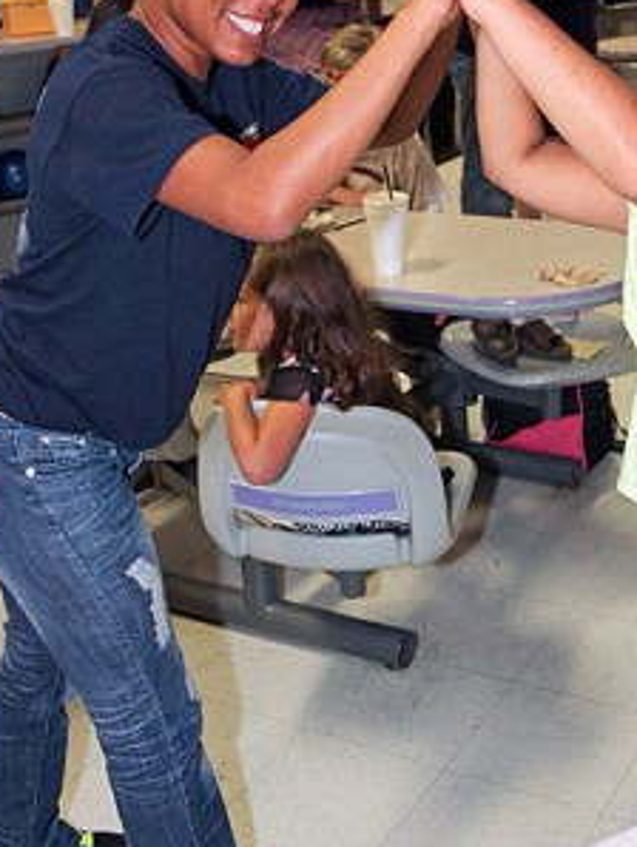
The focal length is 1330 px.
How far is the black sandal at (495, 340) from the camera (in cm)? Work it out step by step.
Edge pixels: (474, 342), (518, 342)
Physical span ≈ 11.1 cm
Span in the image = 518 - 474 = 44 px
Depth = focal length * physical span / span in the image = 1330 * 11.1 / 44 = 335.5 cm
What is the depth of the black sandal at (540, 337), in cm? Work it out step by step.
Edge pixels: (516, 335), (571, 347)
Physical span ≈ 14.1 cm
Span in the image = sqrt((571 - 516)^2 + (347 - 335)^2) = 56 px
Depth = focal length * physical span / span in the image = 1330 * 14.1 / 56 = 334.9 cm
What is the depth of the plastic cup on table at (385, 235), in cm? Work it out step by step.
Edge pixels: (385, 189), (385, 281)
Physical span ≈ 20.9 cm
Span in the image = 281 - 189 = 92 px
Depth = focal length * physical span / span in the image = 1330 * 20.9 / 92 = 302.1 cm
